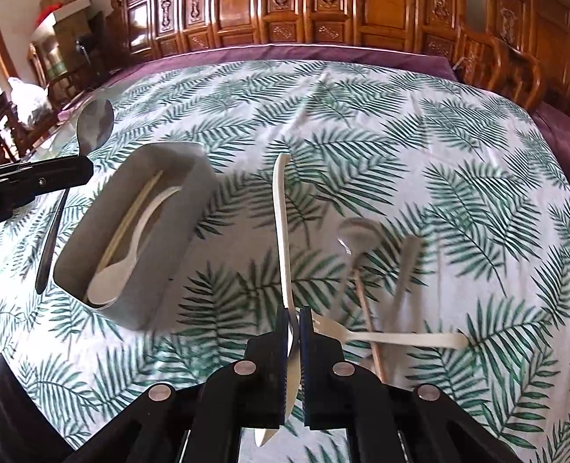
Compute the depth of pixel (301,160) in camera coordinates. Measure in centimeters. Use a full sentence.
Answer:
The estimated depth of pixel (301,160) from the camera is 33.3 centimeters.
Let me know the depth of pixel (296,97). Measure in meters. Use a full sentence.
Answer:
Along the camera's viewing axis, pixel (296,97) is 0.442 meters out.
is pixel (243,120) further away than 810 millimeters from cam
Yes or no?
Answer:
no
